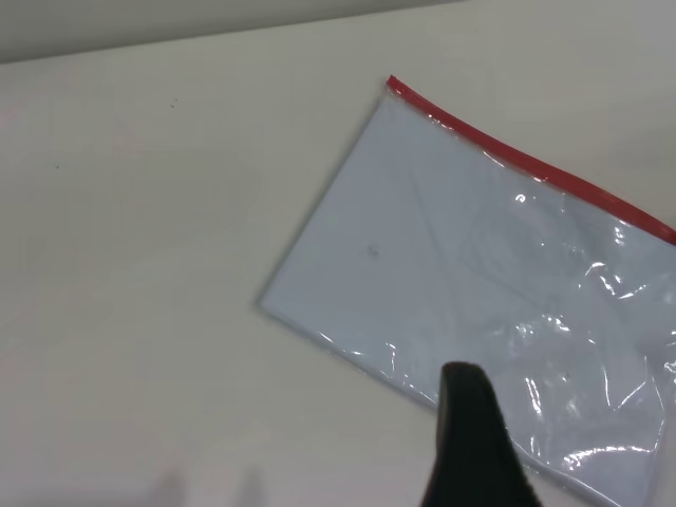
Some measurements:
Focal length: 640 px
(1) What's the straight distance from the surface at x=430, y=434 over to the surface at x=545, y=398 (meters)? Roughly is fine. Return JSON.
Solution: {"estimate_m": 0.08}
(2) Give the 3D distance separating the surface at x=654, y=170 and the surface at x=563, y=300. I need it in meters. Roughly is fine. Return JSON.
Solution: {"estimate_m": 0.15}
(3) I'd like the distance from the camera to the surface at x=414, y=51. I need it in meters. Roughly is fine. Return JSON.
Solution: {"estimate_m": 0.54}
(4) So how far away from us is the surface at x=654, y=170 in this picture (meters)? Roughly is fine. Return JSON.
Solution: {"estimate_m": 0.51}
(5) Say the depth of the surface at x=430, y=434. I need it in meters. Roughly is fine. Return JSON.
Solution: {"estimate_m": 0.44}
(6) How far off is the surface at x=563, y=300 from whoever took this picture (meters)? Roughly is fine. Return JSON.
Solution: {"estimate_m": 0.45}
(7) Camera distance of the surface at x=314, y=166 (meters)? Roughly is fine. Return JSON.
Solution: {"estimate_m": 0.49}
